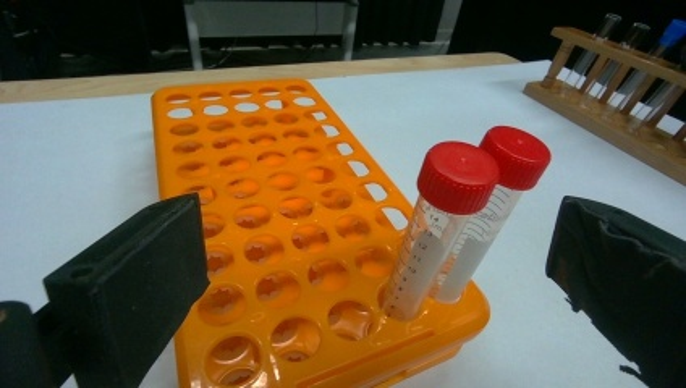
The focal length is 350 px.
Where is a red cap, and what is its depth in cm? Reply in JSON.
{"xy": [458, 173], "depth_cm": 9.3}
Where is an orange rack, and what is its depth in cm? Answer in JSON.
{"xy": [287, 327], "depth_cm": 13.6}
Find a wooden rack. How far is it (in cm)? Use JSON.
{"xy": [656, 146], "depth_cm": 37.1}
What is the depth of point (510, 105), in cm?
43.7
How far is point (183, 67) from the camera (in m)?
1.80
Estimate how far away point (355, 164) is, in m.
0.24
